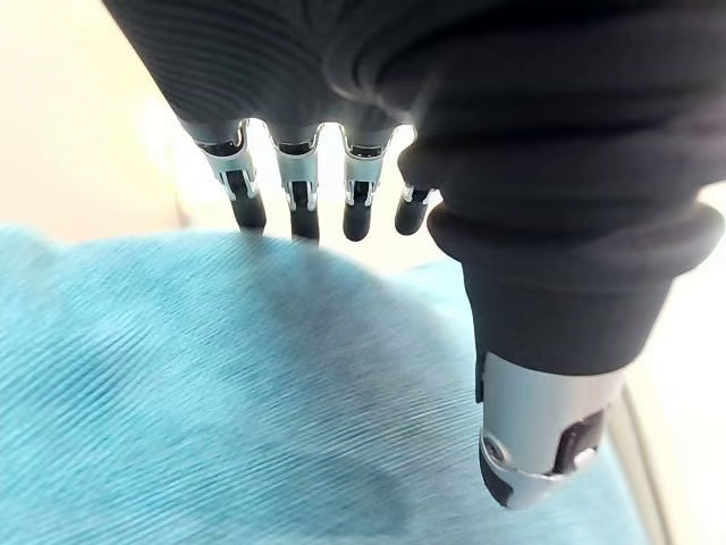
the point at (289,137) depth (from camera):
11.2 centimeters
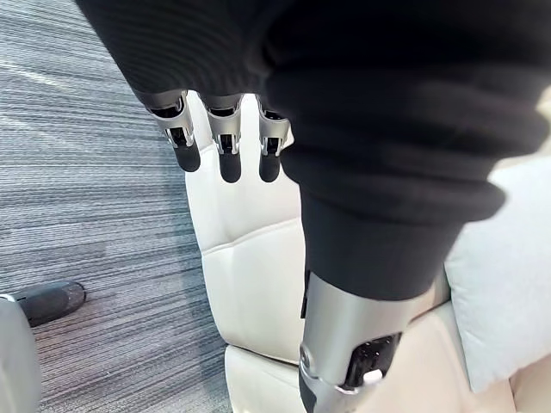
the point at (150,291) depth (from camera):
57.1 centimeters
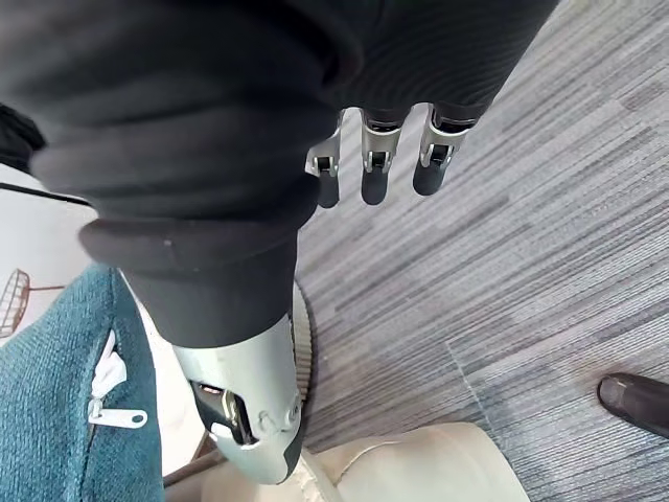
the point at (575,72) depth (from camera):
63.1 centimeters
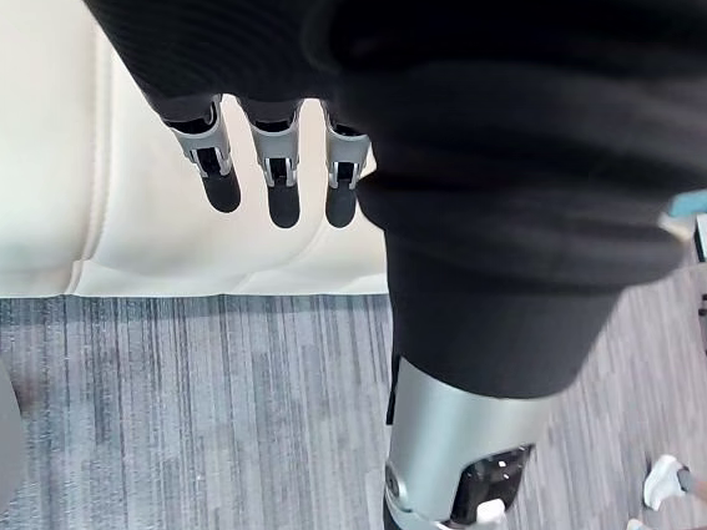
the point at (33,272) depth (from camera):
32.1 centimeters
